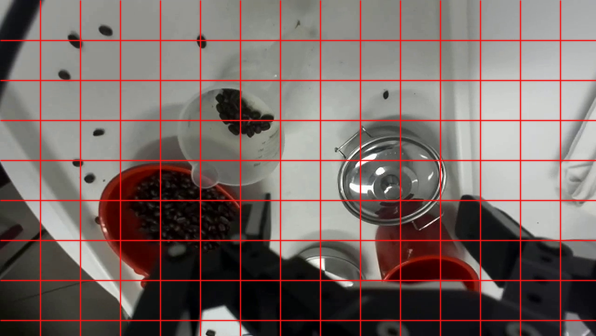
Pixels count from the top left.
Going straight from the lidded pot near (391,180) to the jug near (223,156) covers 16.1 cm.
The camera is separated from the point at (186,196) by 37.1 cm.
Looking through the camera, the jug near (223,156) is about 33.1 cm away.
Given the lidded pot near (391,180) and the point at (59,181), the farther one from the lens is the point at (59,181).
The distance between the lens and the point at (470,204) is 14.9 cm.
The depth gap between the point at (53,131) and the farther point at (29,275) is 108.5 cm.
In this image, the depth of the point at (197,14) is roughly 29.8 cm.
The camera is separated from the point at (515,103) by 32.8 cm.
